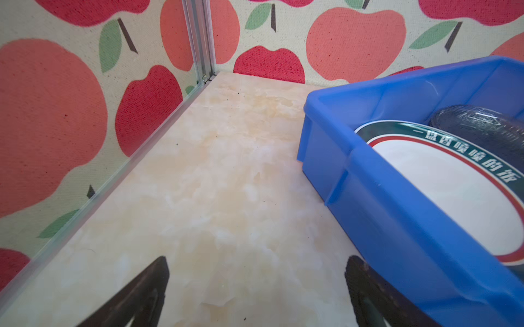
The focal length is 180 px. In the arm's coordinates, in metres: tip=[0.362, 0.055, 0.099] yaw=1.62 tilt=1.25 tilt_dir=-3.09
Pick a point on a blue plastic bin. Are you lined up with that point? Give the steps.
Blue plastic bin: at (410, 241)
Where the gripper would land, going straight down: (255, 299)
Error right in the picture ≈ 0.087 m
Error up in the picture ≈ 0.012 m
Picture right, in the arm's axes = (cos(yaw), sin(yaw)) = (cos(1.62), sin(1.62)) = (-0.049, 0.999)
Picture up, in the arm's axes = (-sin(yaw), cos(yaw)) = (-0.999, -0.049)
Move = error right × picture right + error up × picture up = 0.087 × (-0.049, 0.999) + 0.012 × (-0.999, -0.049) = (-0.016, 0.086) m
Goal = tip + move = (0.362, 0.055) + (-0.016, 0.086) = (0.346, 0.141) m
Length of the move = √((-0.016)² + 0.086²) = 0.087 m
Lined up (within 0.02 m)? 0.087 ≥ 0.02, so no
